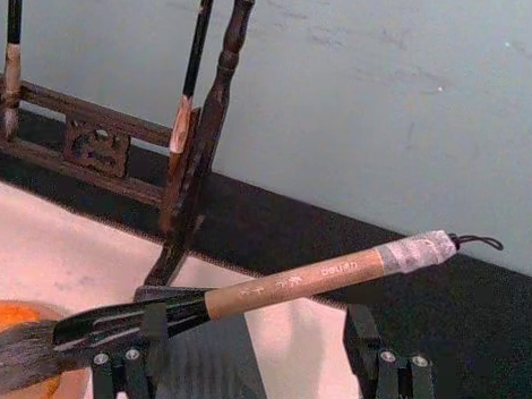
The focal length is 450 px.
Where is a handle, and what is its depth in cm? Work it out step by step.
Pixel: (426, 249)
Edges: (207, 309), (454, 242)
Span in pixels = sqrt((454 - 207)^2 + (309 - 242)^2) = 256 px
True span: about 11.3 cm
Distance = focal length * true span / span in pixels = 450 * 11.3 / 256 = 19.9 cm
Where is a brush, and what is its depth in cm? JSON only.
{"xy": [31, 353], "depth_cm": 20.1}
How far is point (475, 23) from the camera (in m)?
0.38
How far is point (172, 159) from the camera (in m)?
0.29
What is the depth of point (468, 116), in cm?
41.4
